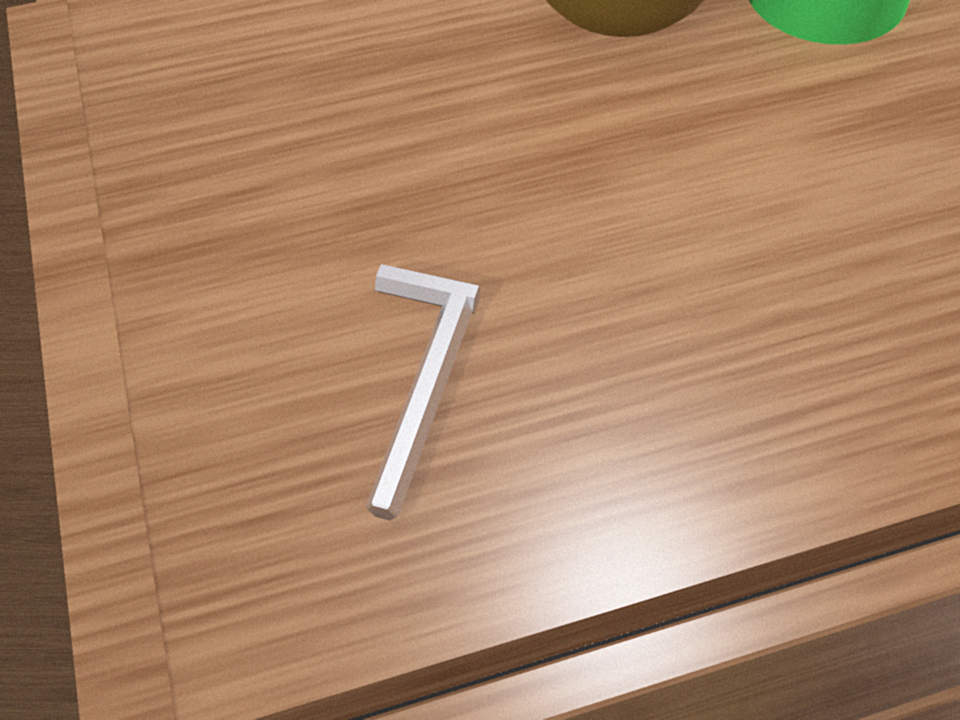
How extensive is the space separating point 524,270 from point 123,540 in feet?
0.352

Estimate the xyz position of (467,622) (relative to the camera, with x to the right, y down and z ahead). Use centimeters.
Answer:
(-0.2, 5.1, 21.1)

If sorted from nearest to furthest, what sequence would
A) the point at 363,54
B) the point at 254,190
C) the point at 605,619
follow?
the point at 605,619 → the point at 254,190 → the point at 363,54

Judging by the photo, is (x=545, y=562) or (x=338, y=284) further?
(x=338, y=284)

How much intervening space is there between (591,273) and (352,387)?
63mm

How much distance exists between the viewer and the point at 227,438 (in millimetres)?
235

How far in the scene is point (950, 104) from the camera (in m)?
0.289

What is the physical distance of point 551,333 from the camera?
0.249 metres

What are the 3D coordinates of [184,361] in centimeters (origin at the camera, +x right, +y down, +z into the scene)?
(-6.6, 0.0, 24.6)

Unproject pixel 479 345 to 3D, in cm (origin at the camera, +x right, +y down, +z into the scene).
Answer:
(0.0, -0.3, 24.7)

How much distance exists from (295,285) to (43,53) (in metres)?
0.112

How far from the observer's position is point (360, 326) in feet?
0.823

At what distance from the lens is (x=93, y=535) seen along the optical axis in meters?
0.222

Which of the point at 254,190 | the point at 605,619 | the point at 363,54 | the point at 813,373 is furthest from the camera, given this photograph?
the point at 363,54

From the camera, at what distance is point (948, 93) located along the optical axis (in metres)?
0.291

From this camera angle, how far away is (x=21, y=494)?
4.884ft

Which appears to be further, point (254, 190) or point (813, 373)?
point (254, 190)

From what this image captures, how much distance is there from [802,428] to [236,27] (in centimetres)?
19.0

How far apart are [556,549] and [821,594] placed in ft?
0.197

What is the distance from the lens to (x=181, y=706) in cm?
20.3

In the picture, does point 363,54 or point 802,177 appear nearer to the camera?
point 802,177

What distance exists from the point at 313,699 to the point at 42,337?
0.351 feet

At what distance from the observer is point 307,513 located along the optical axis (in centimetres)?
22.5
